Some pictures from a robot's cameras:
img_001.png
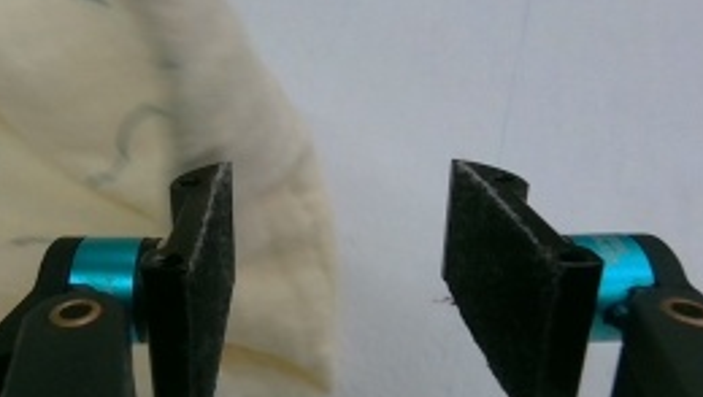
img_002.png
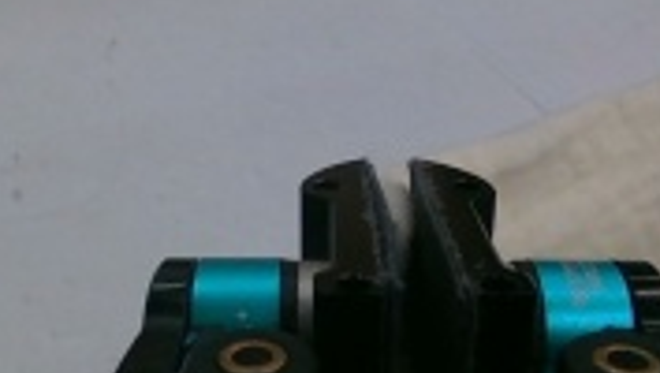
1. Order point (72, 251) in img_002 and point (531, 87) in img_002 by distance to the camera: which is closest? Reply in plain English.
Depth-wise, of point (72, 251) in img_002 and point (531, 87) in img_002, the nearer is point (72, 251) in img_002.
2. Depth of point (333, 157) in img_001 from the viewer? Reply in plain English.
The camera's distance to point (333, 157) in img_001 comes out to 7.9 in.
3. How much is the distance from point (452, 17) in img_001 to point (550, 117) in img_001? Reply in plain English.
The direct distance between point (452, 17) in img_001 and point (550, 117) in img_001 works out to 2.4 in.
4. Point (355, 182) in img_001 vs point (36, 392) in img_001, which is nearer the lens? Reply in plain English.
Checking point (355, 182) in img_001 against point (36, 392) in img_001, the one with less depth is point (36, 392) in img_001.
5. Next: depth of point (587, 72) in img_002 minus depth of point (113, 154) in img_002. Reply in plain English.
From the viewpoint, point (587, 72) in img_002 is farther than point (113, 154) in img_002 by approximately 2.6 in.
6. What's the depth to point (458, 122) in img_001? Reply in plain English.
Point (458, 122) in img_001 appears at a camera distance of 8.5 in.
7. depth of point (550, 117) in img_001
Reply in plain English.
The depth of point (550, 117) in img_001 is 8.7 in.
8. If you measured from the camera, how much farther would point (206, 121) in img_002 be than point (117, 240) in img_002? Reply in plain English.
Point (206, 121) in img_002 is more remote from the camera than point (117, 240) in img_002 by 1.3 in.
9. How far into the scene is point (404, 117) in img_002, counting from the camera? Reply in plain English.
The depth of point (404, 117) in img_002 is 9.1 in.
